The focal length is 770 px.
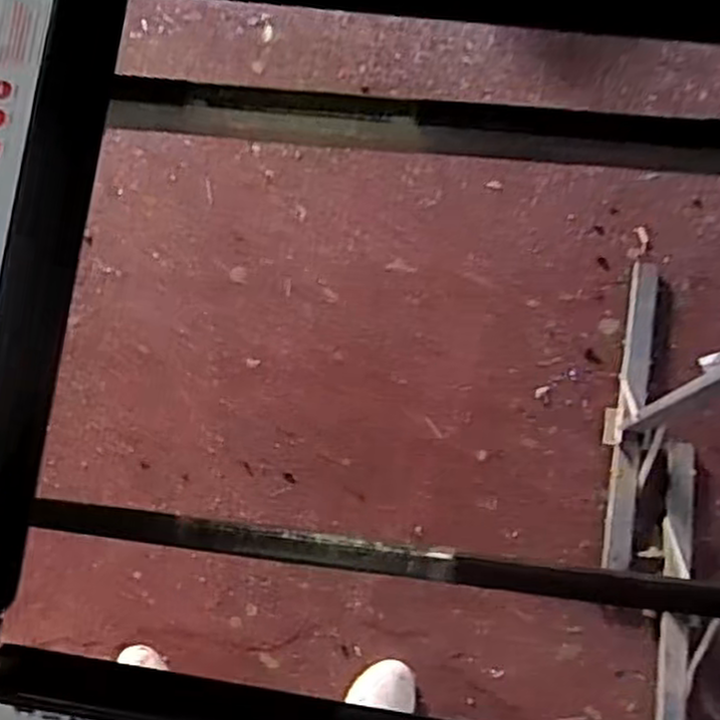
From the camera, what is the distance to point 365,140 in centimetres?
63.1

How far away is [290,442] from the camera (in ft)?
4.780

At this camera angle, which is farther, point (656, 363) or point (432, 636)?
point (656, 363)

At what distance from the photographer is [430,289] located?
158.2cm

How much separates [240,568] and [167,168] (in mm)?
816

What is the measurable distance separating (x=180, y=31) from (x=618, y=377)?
3.732 feet

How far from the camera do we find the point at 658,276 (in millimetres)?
1600

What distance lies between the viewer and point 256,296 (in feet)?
4.999

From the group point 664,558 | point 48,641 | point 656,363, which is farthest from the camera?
point 656,363

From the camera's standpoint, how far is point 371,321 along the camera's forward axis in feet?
5.052

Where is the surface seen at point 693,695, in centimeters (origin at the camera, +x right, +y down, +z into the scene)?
(59.0, 60.4, 138.7)

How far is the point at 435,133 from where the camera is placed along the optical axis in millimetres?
623

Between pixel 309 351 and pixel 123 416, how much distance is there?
38.2 cm

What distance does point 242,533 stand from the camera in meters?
0.523

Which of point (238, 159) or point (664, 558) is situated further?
point (238, 159)

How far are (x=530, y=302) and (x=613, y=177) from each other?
0.929 feet

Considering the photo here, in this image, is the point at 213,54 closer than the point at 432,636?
No

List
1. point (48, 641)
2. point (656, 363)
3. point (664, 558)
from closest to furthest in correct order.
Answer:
point (48, 641) → point (664, 558) → point (656, 363)

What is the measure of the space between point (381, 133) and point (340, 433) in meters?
0.913

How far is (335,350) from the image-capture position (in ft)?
4.932

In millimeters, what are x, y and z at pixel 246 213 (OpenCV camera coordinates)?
(-237, -288, 1594)

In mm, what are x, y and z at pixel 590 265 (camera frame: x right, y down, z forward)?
(439, -173, 1625)

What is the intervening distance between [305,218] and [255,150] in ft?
0.558
